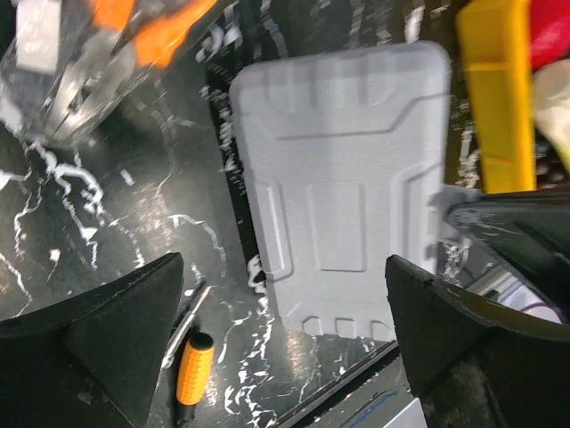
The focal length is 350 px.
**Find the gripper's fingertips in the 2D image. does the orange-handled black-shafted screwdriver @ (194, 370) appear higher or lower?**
lower

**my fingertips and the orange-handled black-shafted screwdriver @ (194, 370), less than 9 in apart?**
yep

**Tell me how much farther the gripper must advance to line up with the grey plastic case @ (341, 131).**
7.6 cm

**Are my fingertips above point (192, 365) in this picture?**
yep

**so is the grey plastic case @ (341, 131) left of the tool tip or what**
nope

